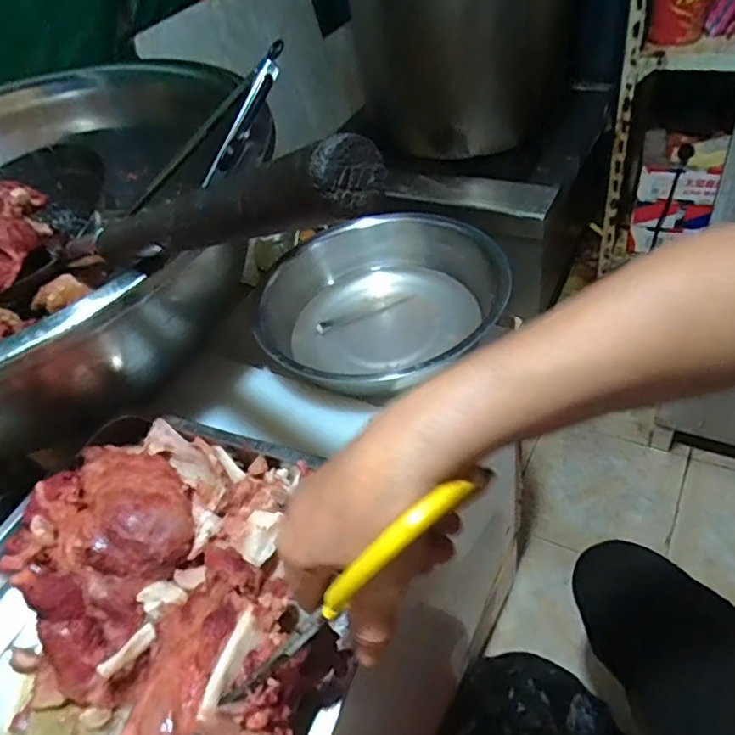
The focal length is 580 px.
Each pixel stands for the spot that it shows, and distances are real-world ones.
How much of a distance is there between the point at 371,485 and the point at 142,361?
0.458 meters

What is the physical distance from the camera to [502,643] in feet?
3.506

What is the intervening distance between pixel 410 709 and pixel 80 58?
137.9 cm

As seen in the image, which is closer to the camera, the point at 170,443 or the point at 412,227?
the point at 170,443

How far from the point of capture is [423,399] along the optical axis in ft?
0.841

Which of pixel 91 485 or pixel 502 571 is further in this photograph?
pixel 502 571

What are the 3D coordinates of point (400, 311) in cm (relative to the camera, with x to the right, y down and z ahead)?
(4.1, -7.0, 72.8)

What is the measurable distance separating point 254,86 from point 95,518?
464 millimetres

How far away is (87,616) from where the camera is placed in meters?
0.439

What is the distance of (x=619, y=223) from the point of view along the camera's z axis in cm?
177.5

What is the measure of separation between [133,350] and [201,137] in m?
0.303

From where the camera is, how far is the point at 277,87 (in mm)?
1791

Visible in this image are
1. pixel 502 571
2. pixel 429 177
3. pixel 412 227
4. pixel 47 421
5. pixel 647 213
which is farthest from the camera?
pixel 647 213

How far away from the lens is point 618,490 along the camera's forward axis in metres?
1.253

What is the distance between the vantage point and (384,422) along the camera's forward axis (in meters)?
0.257

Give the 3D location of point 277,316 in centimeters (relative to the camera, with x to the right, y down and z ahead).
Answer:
(-10.0, -5.7, 65.5)

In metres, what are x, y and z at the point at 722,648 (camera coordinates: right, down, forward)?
(0.344, 0.272, 0.566)

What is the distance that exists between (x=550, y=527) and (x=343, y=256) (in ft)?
2.603

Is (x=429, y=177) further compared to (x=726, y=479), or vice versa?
(x=429, y=177)

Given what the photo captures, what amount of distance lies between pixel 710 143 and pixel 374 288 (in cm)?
138.7

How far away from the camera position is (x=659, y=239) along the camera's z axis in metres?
1.732

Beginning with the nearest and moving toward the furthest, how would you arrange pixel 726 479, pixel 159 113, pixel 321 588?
pixel 321 588 → pixel 159 113 → pixel 726 479

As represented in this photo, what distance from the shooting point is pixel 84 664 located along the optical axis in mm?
429
